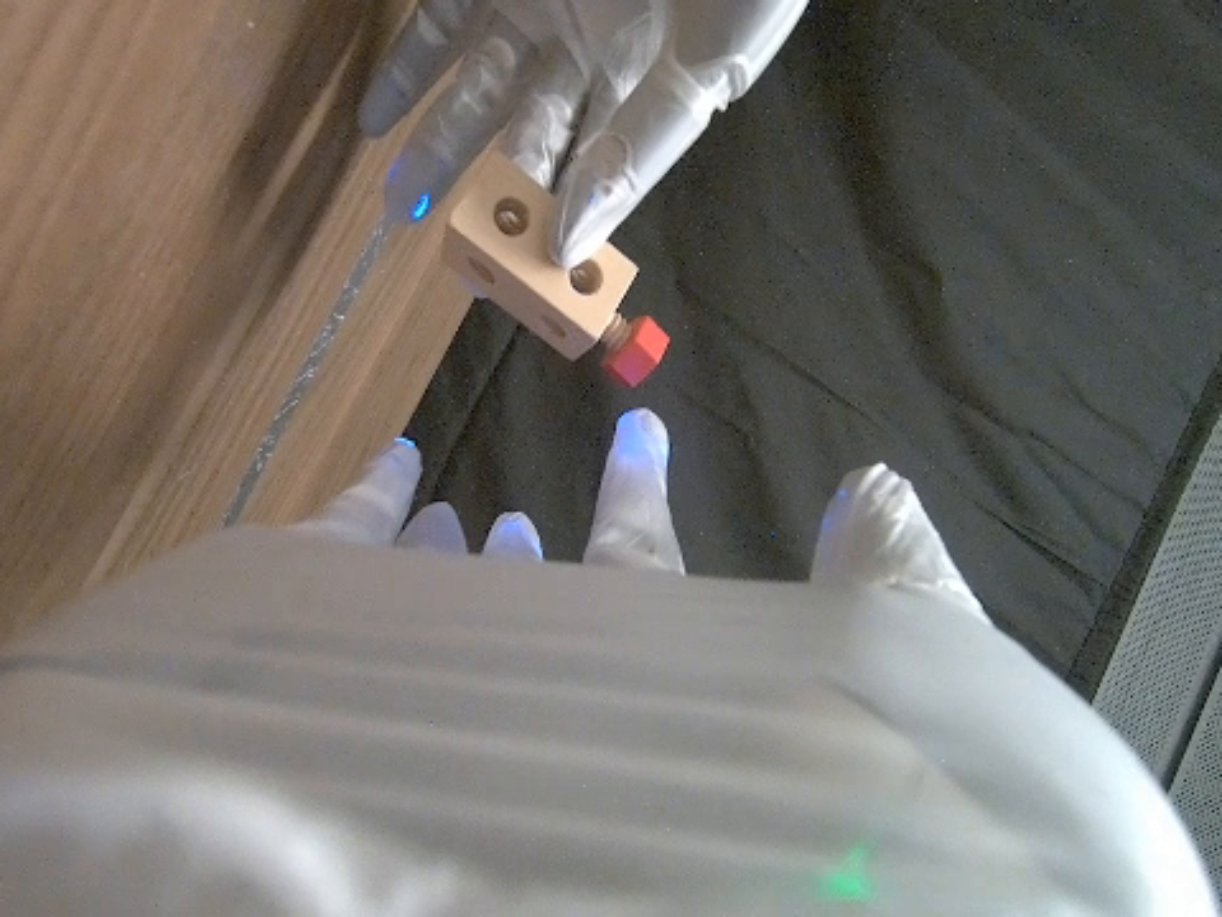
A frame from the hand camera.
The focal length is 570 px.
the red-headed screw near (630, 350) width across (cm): 2.2
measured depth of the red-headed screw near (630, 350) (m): 0.192
